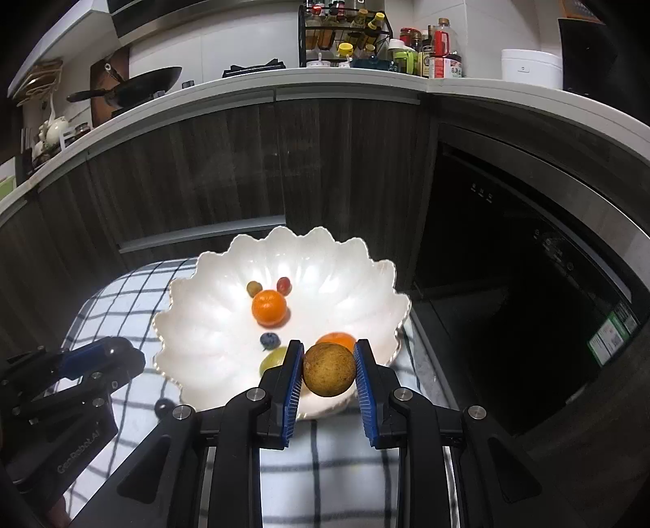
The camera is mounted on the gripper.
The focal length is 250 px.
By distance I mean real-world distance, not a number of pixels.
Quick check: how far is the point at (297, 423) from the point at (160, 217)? 67.7cm.
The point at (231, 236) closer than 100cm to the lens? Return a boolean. True
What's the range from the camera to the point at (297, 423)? 21.6cm.
